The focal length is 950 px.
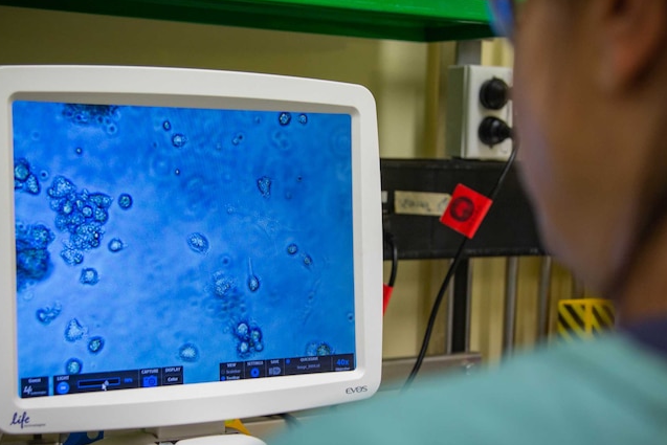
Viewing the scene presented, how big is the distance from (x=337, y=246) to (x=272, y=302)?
0.33 ft

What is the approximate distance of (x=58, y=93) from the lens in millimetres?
884

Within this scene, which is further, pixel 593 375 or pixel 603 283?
pixel 603 283

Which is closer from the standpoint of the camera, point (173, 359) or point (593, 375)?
point (593, 375)

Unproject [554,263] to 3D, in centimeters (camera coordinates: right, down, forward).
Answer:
(40, 7, 171)

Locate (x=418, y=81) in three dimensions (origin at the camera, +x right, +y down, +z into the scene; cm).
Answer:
(14, -24, 158)

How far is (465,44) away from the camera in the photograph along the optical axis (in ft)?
5.13

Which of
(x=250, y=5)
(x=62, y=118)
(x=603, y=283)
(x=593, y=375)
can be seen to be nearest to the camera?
(x=593, y=375)

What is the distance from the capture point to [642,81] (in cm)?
43

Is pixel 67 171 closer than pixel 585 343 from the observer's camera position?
No

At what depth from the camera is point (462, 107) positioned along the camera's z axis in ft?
5.04

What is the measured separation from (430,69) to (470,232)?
301 millimetres

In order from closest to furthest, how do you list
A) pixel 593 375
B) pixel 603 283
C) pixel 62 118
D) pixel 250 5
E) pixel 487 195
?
pixel 593 375, pixel 603 283, pixel 62 118, pixel 250 5, pixel 487 195

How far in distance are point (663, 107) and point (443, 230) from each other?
106 centimetres

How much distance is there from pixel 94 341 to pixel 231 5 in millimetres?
527

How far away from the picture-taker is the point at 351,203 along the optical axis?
41.3 inches

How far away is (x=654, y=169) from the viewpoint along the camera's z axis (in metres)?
0.43

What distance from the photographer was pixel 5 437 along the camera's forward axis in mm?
1243

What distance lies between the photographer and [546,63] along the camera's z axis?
0.49m

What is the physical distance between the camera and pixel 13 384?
87 cm

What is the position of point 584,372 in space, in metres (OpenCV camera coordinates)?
(0.09, 0.06, 0.35)

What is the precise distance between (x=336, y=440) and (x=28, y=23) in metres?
1.06

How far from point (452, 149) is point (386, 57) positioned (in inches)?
7.3
